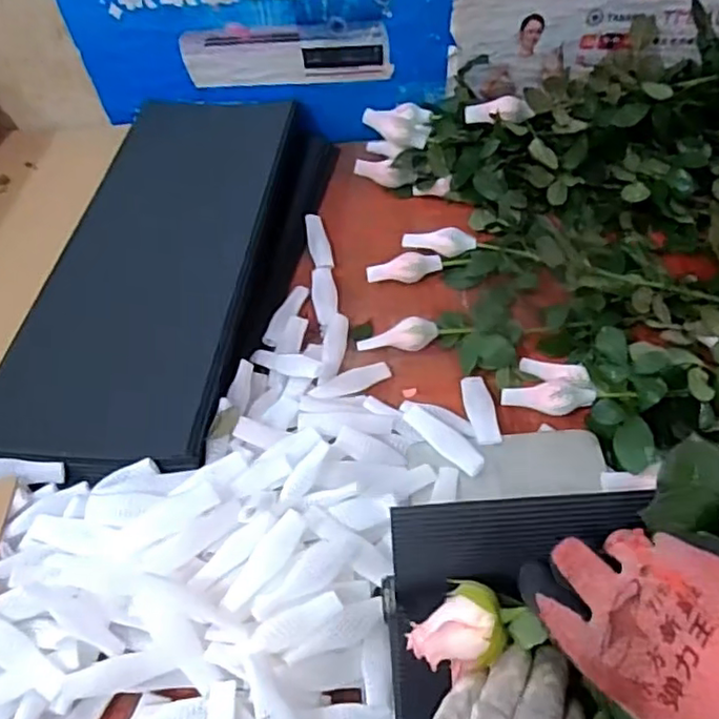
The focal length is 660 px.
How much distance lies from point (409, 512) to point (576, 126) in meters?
0.588

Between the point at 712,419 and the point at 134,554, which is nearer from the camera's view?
the point at 134,554

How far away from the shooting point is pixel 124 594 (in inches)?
19.81

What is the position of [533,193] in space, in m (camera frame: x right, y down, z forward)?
(0.219, -0.208, 0.824)

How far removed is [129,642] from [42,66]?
812 millimetres

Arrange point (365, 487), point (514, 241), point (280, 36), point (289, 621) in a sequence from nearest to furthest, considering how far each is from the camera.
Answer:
point (289, 621) → point (365, 487) → point (514, 241) → point (280, 36)

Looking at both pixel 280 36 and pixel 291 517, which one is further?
pixel 280 36

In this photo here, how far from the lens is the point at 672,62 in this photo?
0.845 metres

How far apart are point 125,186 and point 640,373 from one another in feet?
2.170

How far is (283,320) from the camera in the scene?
730 millimetres

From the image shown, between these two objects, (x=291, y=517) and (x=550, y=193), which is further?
(x=550, y=193)

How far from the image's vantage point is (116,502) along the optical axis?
0.534 metres

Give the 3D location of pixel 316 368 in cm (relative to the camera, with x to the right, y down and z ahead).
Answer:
(-4.4, 0.9, 67.8)

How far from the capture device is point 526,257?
745 millimetres

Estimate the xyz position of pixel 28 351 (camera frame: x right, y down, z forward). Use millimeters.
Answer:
(-370, -9, 734)

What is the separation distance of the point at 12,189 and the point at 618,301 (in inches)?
32.15

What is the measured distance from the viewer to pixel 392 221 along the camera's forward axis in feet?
2.766

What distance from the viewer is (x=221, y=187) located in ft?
2.886

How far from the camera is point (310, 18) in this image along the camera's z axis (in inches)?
33.15

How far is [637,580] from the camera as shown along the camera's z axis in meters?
0.294

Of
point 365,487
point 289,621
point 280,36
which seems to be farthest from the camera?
point 280,36

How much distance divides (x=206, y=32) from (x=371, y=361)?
518mm

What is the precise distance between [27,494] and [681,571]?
1.754ft
